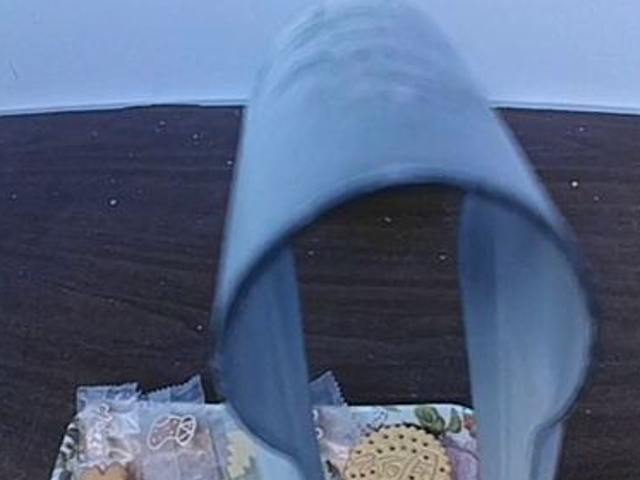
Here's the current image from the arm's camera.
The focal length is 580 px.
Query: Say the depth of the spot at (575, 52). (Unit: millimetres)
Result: 437 mm.
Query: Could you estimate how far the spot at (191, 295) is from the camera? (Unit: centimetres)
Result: 35.2 cm.
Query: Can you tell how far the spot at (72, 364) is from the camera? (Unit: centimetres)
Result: 32.5 cm.
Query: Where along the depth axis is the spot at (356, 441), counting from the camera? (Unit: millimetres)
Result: 252 mm.
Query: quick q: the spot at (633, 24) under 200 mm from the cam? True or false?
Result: False.
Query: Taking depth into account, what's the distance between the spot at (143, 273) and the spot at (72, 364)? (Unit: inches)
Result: 3.1 in.
